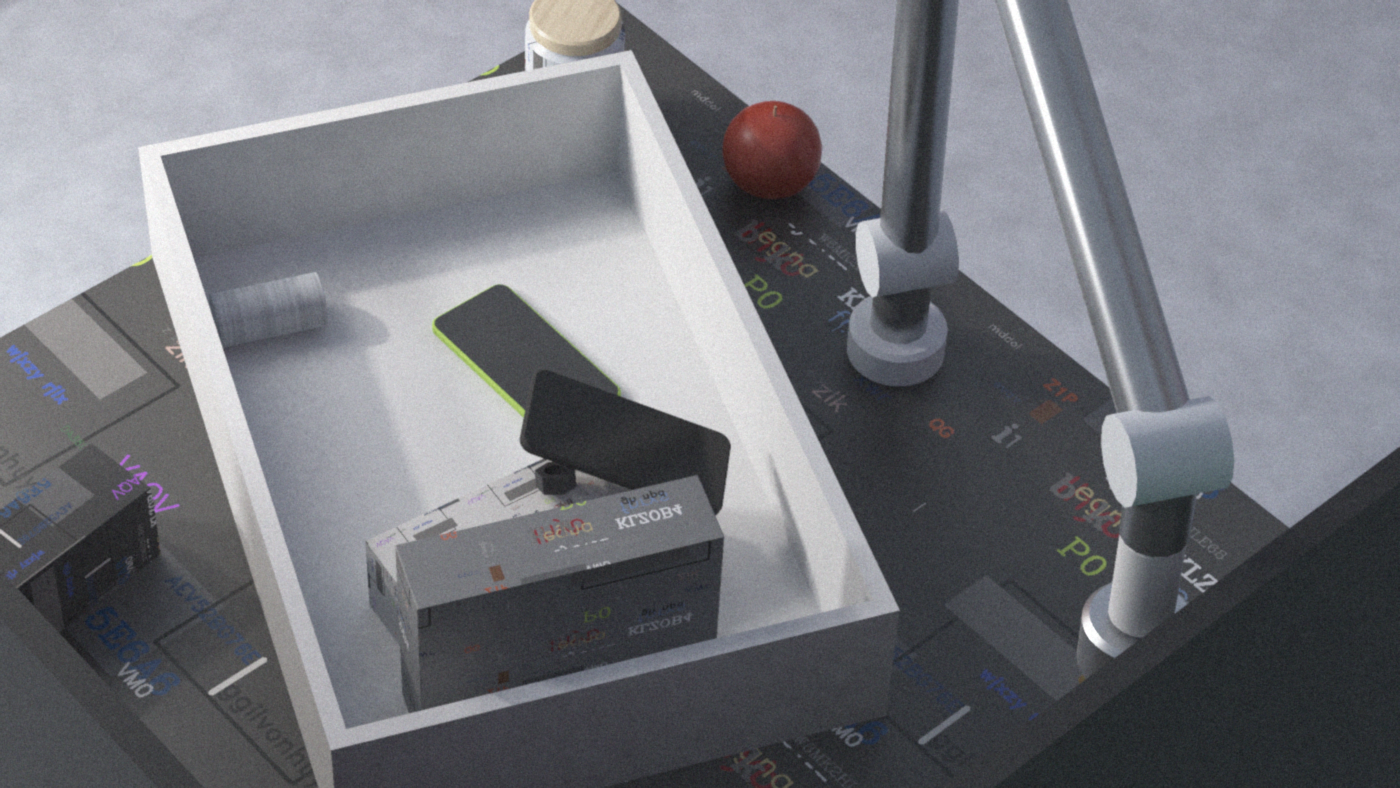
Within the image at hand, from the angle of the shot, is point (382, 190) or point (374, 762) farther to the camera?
point (382, 190)

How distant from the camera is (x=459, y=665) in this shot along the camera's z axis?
2.197 m

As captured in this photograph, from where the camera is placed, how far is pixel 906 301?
246.7 centimetres

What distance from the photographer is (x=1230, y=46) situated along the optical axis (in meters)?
3.773

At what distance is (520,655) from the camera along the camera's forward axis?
2.211 metres

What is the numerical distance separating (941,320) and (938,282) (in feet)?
0.241

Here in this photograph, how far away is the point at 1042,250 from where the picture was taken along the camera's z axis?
3533 millimetres

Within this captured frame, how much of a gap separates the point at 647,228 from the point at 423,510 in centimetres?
34.0

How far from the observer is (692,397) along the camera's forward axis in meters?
2.500

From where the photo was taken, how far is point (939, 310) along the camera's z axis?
8.307ft

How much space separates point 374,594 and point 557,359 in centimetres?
27.9

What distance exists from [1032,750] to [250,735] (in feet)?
2.080

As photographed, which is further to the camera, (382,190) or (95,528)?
(382,190)

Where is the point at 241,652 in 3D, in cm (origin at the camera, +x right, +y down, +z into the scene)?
(-32.9, 18.6, 232.1)

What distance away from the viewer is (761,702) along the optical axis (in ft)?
7.351

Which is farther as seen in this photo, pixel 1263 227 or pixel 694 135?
pixel 1263 227

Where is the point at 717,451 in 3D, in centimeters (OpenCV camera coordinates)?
(1.3, 4.2, 237.3)
